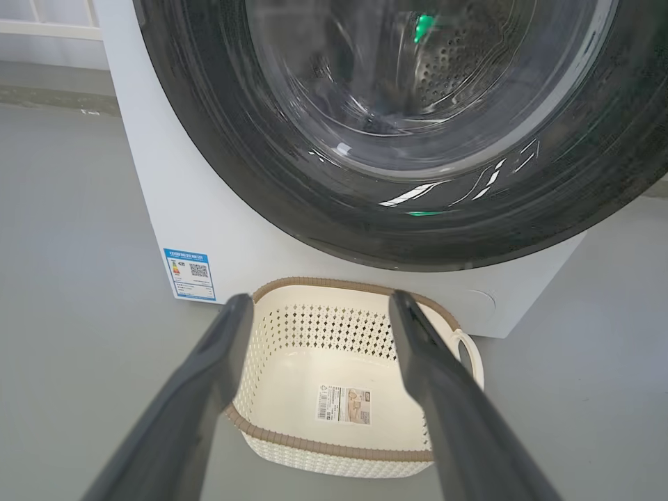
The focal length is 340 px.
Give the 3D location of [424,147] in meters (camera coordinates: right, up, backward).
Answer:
(0.096, 0.110, -0.363)

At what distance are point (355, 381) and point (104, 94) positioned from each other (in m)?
0.961

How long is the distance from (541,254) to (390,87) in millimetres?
285

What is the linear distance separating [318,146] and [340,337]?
28.4cm

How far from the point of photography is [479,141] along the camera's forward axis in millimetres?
350

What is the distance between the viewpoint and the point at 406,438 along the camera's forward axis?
43.8cm

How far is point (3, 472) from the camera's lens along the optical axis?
0.359 m

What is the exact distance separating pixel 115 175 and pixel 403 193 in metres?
0.674

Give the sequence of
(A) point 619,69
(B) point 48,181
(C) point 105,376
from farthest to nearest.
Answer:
1. (B) point 48,181
2. (C) point 105,376
3. (A) point 619,69

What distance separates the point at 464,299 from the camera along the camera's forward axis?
0.507m

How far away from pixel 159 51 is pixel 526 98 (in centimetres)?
33.2

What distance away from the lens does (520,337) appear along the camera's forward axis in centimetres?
59.0

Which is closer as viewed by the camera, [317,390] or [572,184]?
[572,184]

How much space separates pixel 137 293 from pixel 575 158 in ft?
2.021

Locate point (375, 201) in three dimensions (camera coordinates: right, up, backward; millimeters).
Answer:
(44, 53, -369)

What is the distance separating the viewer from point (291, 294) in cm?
46.4

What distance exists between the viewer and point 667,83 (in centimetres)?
26.3

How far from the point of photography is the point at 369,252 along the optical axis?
401 millimetres

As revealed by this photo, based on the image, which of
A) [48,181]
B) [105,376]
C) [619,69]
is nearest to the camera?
[619,69]

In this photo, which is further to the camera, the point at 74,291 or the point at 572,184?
the point at 74,291

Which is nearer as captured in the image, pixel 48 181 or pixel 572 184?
pixel 572 184

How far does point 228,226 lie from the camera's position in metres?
0.430

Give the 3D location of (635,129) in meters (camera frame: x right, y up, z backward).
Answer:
(0.263, 0.106, -0.288)
